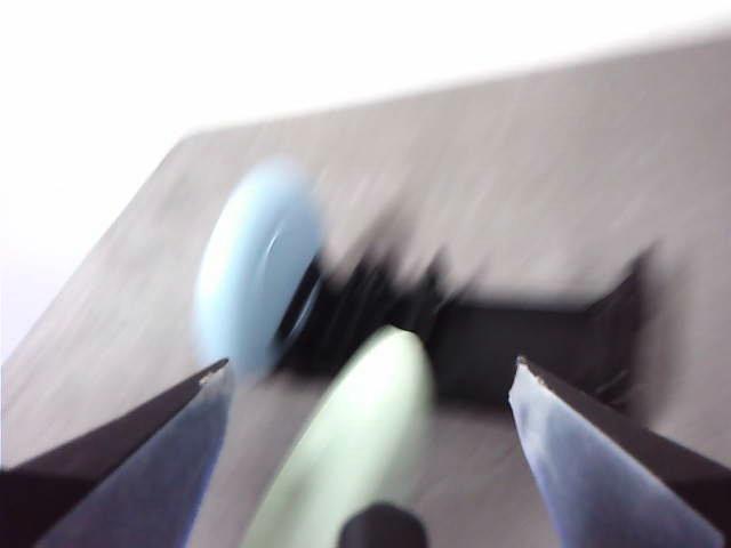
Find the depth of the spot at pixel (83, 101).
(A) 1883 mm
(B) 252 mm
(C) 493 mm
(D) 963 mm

D

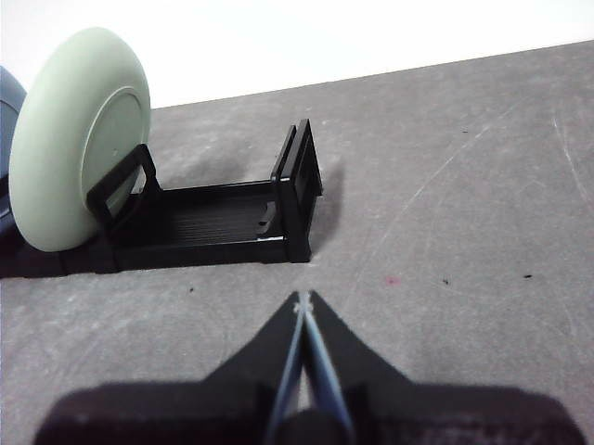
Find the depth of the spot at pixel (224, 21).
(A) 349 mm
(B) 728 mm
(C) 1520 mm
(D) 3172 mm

B

